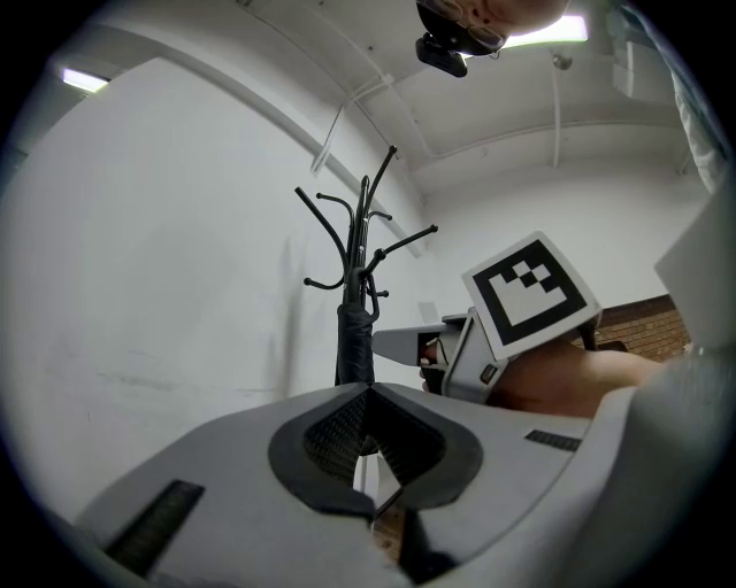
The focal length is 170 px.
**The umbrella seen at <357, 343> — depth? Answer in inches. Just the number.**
11.6

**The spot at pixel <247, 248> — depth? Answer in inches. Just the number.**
19.8

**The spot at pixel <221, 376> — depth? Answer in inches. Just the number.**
14.8

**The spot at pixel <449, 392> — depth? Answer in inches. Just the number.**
3.8

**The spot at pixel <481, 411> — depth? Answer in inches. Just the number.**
2.4

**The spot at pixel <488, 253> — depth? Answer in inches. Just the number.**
62.4

